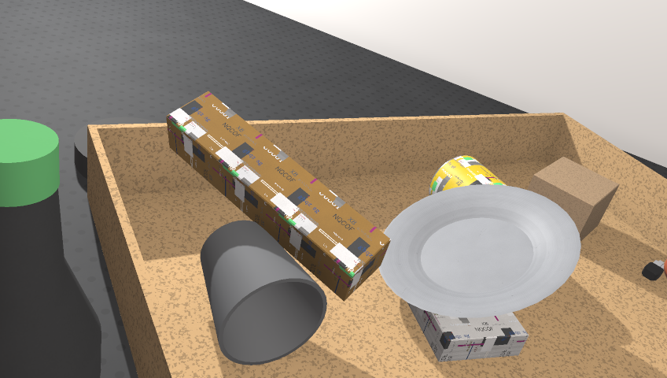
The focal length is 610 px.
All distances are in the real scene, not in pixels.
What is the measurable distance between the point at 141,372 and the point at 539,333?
0.334 meters

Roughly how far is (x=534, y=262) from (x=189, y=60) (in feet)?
1.966

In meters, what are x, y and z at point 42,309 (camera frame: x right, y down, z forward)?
(-0.108, 0.045, 0.227)

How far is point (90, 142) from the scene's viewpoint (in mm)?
525

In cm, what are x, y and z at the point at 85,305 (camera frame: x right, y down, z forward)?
(-10.2, 4.8, 25.0)

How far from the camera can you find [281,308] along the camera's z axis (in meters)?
0.468

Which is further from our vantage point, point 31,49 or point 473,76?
point 473,76

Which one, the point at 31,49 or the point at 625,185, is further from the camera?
the point at 31,49

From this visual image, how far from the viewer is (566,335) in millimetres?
542

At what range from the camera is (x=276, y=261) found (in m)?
0.420

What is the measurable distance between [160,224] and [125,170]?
0.061m

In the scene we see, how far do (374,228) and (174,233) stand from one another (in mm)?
201

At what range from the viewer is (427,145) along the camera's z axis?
728 millimetres

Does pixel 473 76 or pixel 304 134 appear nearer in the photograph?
pixel 304 134

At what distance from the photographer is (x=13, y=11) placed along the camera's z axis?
0.912m

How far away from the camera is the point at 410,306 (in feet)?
1.723

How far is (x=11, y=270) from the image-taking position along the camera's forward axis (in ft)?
0.705
